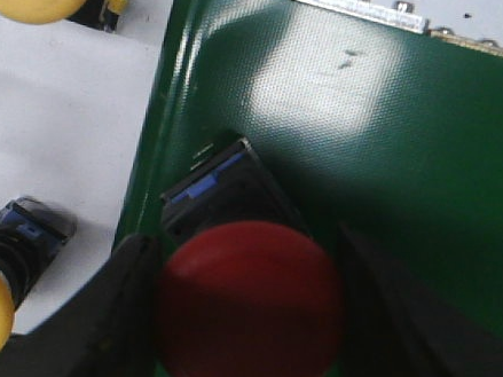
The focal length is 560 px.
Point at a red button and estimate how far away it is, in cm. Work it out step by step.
Location: (249, 319)
Edges: (157, 316), (342, 316)
Size in pixels = 342 − 157 = 185 px
True size ≈ 3.7 cm
Depth = focal length × true size ÷ size in pixels = 560 × 3.7 ÷ 185 = 11.2 cm
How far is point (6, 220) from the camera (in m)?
0.231
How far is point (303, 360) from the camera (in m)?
0.110
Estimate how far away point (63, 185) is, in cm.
25.1
